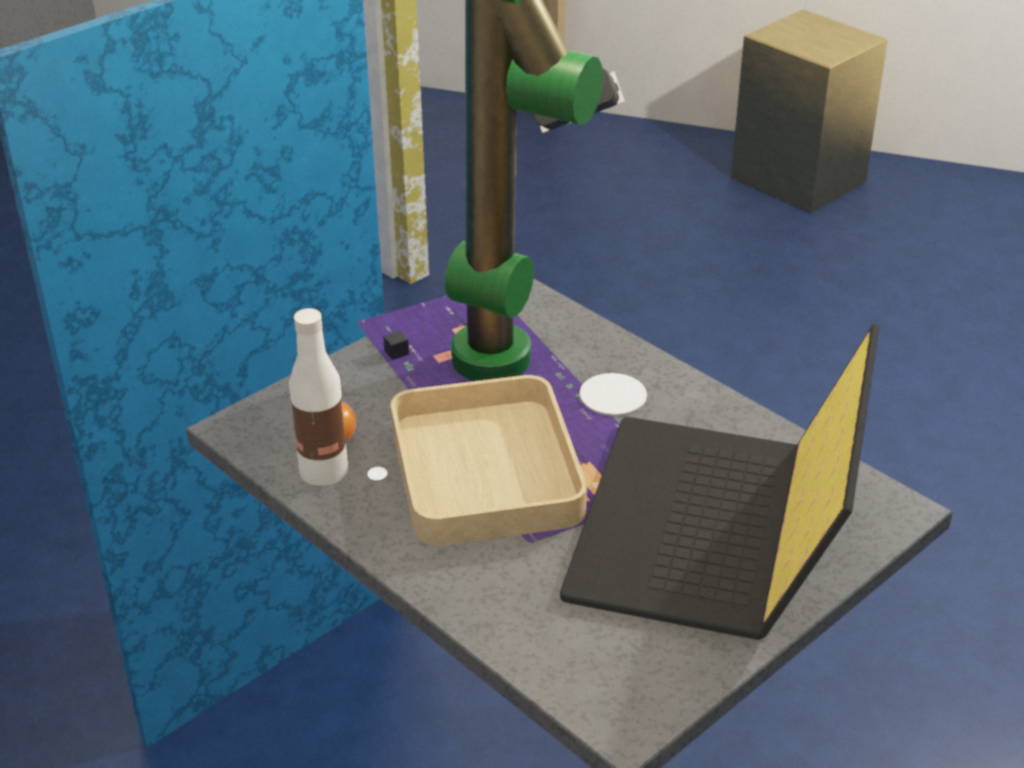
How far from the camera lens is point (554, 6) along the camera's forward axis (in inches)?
172.06

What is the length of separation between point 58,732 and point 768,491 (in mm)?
1505

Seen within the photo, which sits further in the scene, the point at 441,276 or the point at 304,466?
the point at 441,276

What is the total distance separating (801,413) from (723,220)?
34.02 inches

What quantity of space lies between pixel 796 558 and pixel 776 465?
0.853ft

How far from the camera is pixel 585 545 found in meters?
1.74

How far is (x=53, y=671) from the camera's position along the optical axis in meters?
2.81

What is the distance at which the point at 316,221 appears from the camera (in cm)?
239.1

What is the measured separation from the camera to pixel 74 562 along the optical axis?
9.975 feet

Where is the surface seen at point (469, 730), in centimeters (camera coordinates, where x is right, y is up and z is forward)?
(-7.6, -61.9, 268.6)

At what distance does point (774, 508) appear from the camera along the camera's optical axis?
70.43 inches

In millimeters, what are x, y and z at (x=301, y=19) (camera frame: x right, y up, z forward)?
(-307, 532, 2193)

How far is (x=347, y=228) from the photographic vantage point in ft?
8.03

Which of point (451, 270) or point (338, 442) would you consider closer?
point (338, 442)

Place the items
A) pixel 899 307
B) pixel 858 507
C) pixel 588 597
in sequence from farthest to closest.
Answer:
1. pixel 899 307
2. pixel 858 507
3. pixel 588 597

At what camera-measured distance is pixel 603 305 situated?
377.8 centimetres

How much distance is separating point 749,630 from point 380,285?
1.14 m

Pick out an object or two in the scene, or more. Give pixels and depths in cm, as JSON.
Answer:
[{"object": "laptop", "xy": [720, 515], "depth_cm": 177.8}, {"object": "cube", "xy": [396, 345], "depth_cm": 204.5}]
